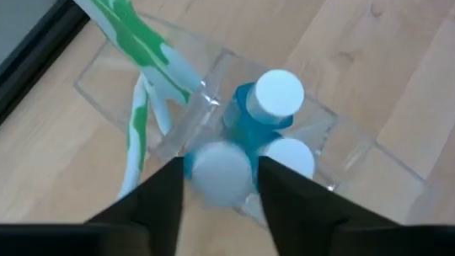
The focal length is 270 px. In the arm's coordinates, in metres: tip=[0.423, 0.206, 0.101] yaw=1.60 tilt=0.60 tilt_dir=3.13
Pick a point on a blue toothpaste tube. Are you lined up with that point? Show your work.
Blue toothpaste tube: at (212, 170)
Going straight down, the gripper lands at: (218, 165)
Error right in the image ≈ -0.004 m
Error up in the image ≈ -0.002 m
Image right, in the arm's axes = (cos(yaw), sin(yaw)) = (cos(1.60), sin(1.60)) = (-0.029, 1.000)
Image up, in the arm's axes = (-sin(yaw), cos(yaw)) = (-1.000, -0.029)
Move = error right * image right + error up * image up = -0.004 * (-0.029, 1.000) + (-0.002) * (-1.000, -0.029) = (0.002, -0.004) m
Goal = tip + move = (0.423, 0.206) + (0.002, -0.004) = (0.425, 0.202) m
Length of the move = sqrt(0.002^2 + (-0.004)^2) = 0.004 m
Lined up (within 0.02 m)? 0.004 < 0.02, so yes
